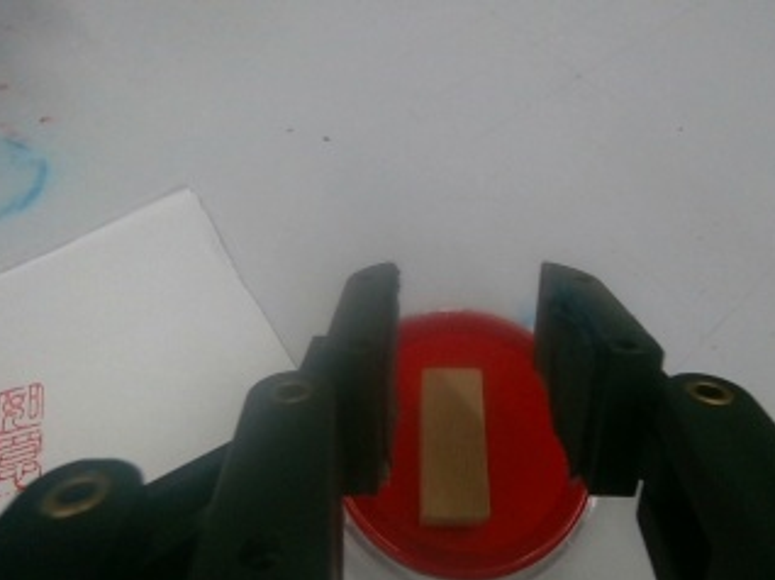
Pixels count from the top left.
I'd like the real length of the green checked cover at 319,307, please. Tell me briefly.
The camera can't see the green checked cover from here.
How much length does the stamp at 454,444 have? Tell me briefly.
Roughly 3.6 cm at its longest.
